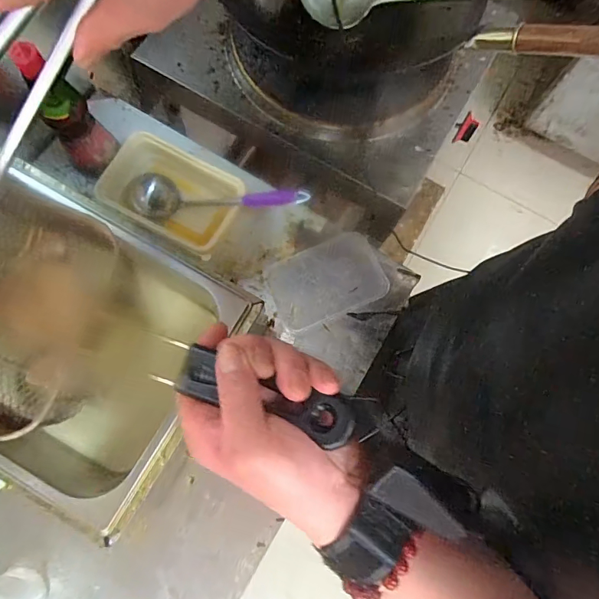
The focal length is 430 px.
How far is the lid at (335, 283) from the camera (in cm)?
63.0
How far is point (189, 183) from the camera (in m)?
0.60
